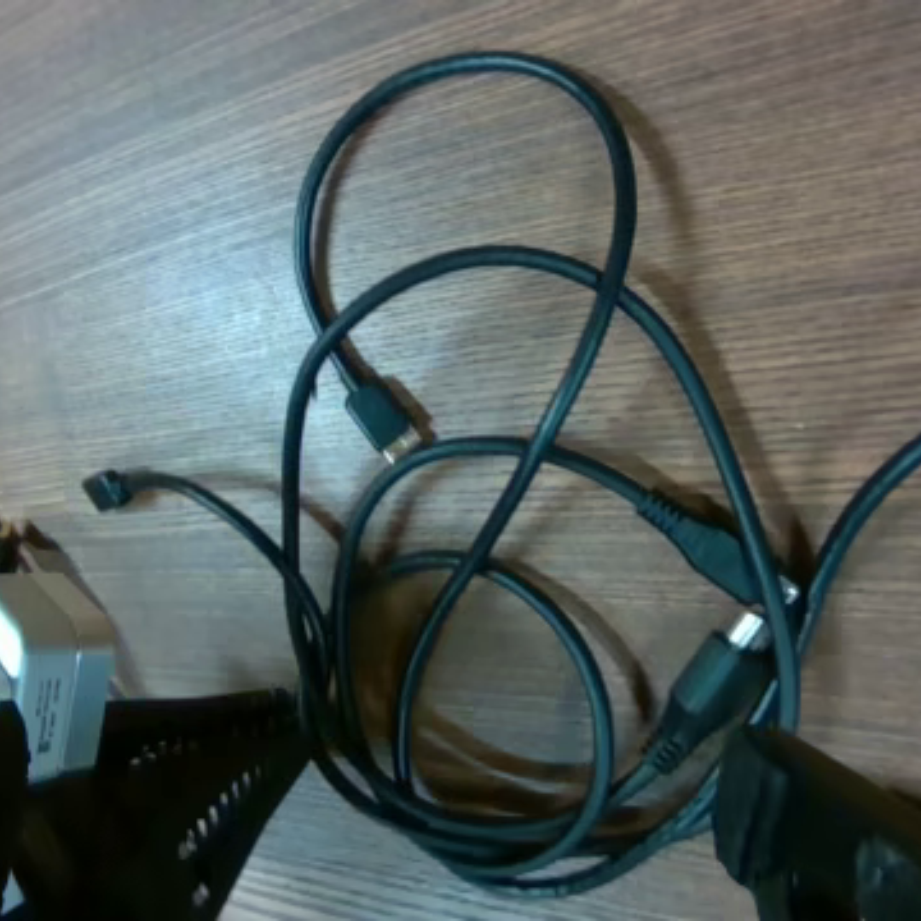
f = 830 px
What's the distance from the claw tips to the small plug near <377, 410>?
About 17.7 cm from the small plug near <377, 410>.
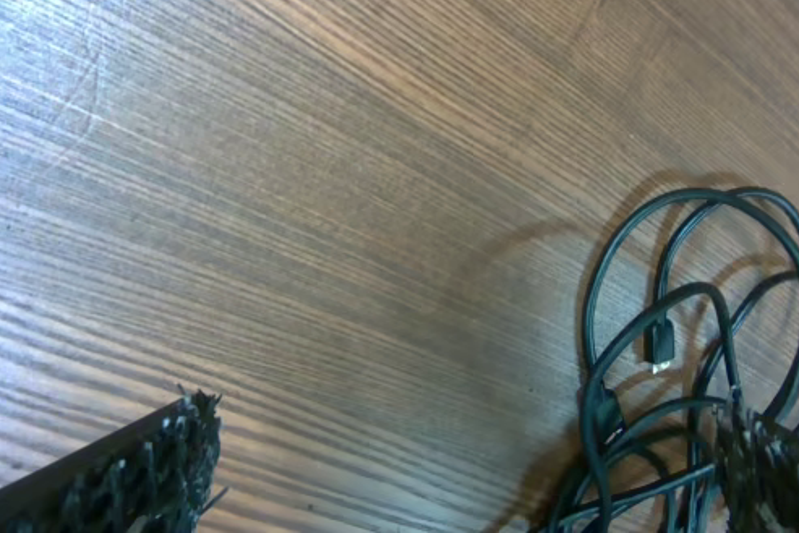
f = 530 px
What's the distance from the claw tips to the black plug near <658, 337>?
About 20.3 cm from the black plug near <658, 337>.
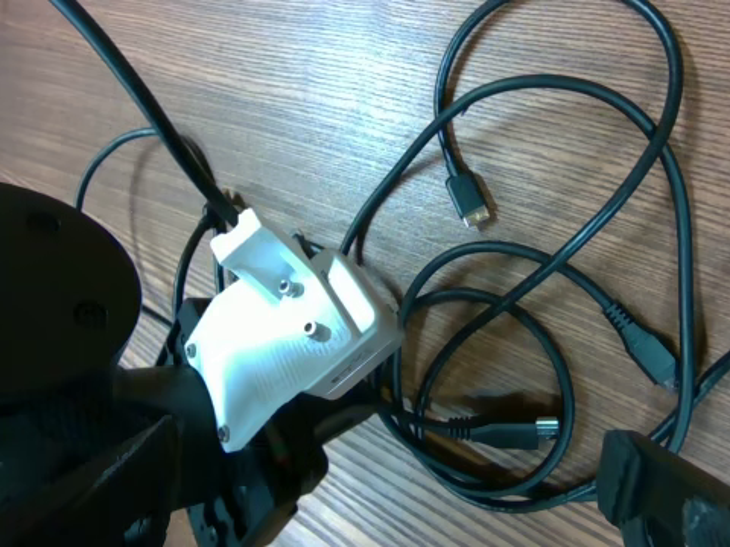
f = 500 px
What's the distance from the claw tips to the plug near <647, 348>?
About 15.8 cm from the plug near <647, 348>.
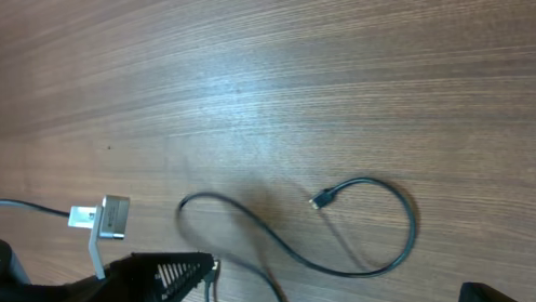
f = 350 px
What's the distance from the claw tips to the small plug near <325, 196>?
About 30.4 cm from the small plug near <325, 196>.
